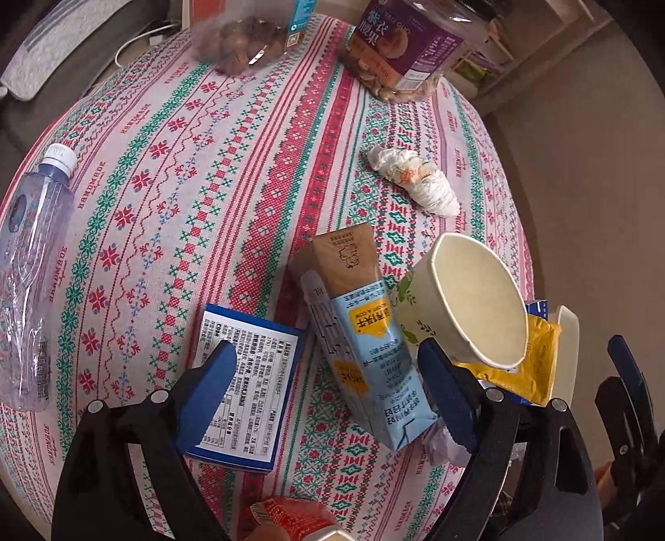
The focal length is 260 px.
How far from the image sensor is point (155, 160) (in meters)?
0.143

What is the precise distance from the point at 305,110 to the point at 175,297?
0.183 metres

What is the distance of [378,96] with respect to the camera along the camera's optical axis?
22.2 centimetres

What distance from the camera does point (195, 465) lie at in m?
0.116

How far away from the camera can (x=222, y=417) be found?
0.383 feet

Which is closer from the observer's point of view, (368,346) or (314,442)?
(368,346)

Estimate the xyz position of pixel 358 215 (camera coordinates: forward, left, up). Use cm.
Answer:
(18.7, -2.4, 4.5)

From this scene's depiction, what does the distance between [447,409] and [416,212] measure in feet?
0.551

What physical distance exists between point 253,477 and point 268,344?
100 millimetres

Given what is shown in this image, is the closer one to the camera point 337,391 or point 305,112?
point 337,391

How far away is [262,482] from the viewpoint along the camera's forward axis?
128mm

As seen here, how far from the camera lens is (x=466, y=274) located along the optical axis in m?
0.121

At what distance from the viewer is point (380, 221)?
0.632 feet

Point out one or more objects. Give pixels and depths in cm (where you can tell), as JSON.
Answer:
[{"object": "paper cup", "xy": [466, 300]}, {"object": "red wrapper", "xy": [291, 514]}, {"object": "blue milk carton", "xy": [362, 333], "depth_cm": 11.0}, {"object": "empty water bottle", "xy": [33, 266]}, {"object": "flat blue box", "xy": [245, 383], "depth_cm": 12.5}]

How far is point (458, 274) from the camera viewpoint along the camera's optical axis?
0.401 feet

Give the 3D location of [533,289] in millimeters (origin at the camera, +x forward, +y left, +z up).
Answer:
(257, -271, -19)

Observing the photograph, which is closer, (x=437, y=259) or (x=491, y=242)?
(x=437, y=259)

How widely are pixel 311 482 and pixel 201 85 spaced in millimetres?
344
